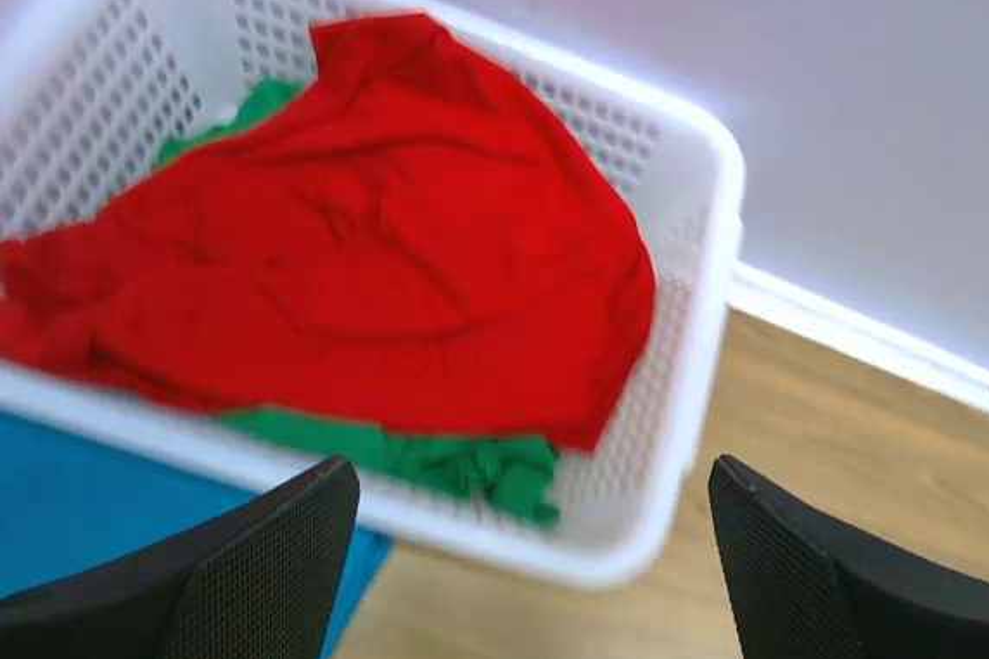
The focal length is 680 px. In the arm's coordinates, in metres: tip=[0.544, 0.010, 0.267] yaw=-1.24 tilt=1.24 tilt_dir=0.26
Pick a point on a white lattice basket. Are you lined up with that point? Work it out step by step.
White lattice basket: at (125, 57)
Spot straight below the gripper: (466, 551)
Gap right in the picture ≈ -0.187 m
Gap up in the picture ≈ 0.245 m
Picture right, in the arm's axes = (cos(yaw), sin(yaw)) = (cos(-1.24), sin(-1.24)) = (0.325, -0.946)
Picture up, in the arm's axes = (-sin(yaw), cos(yaw)) = (0.946, 0.325)
Move = gap right · picture right + gap up · picture up = -0.187 · (0.325, -0.946) + 0.245 · (0.946, 0.325) = (0.171, 0.257) m
Target = tip + move = (0.544, 0.010) + (0.171, 0.257) = (0.715, 0.267) m
Length of the move = √(0.171² + 0.257²) = 0.309 m
Lined up (within 0.02 m)? 0.309 ≥ 0.02, so no
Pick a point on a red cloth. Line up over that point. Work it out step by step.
Red cloth: at (405, 256)
Spot straight below the gripper: (466, 551)
Gap right in the picture ≈ -0.037 m
Gap up in the picture ≈ 0.158 m
Picture right, in the arm's axes = (cos(yaw), sin(yaw)) = (cos(-1.24), sin(-1.24)) = (0.325, -0.946)
Picture up, in the arm's axes = (-sin(yaw), cos(yaw)) = (0.946, 0.325)
Move = gap right · picture right + gap up · picture up = -0.037 · (0.325, -0.946) + 0.158 · (0.946, 0.325) = (0.137, 0.086) m
Target = tip + move = (0.544, 0.010) + (0.137, 0.086) = (0.681, 0.096) m
Length of the move = √(0.137² + 0.086²) = 0.162 m
Lined up before moving (within 0.02 m)? 0.162 ≥ 0.02, so no
